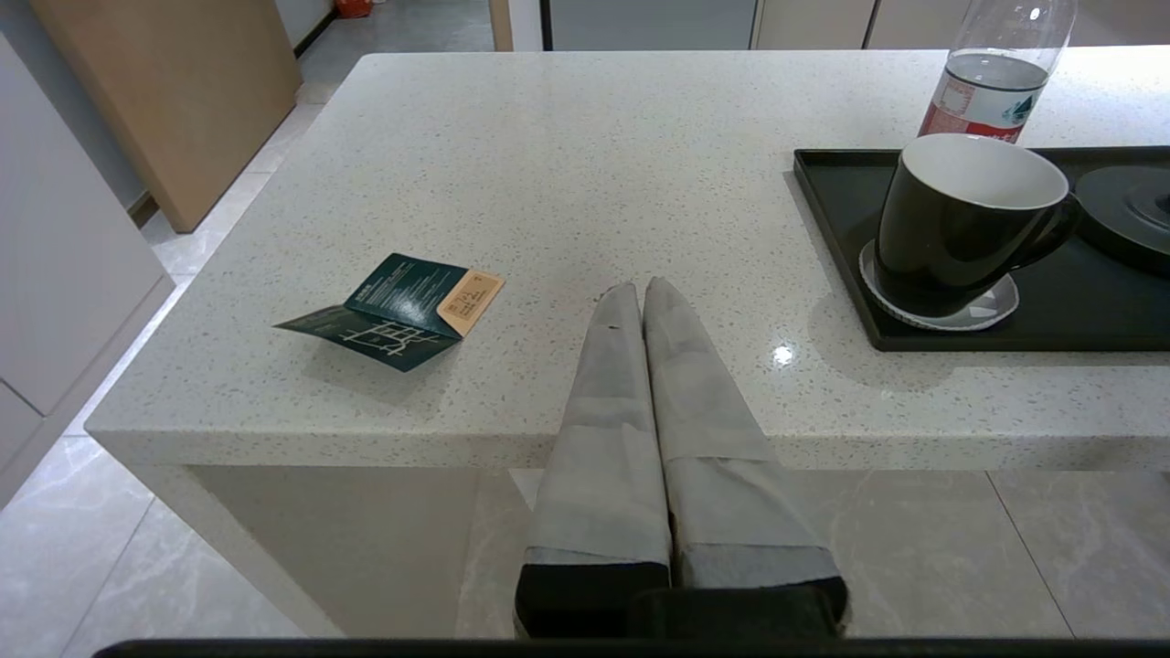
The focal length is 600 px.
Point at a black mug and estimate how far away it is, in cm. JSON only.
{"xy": [981, 216], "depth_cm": 33.5}
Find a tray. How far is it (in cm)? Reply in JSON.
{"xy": [1094, 304], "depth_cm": 41.8}
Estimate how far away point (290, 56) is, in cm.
273.5
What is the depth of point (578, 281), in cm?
44.8
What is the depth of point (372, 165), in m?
0.574
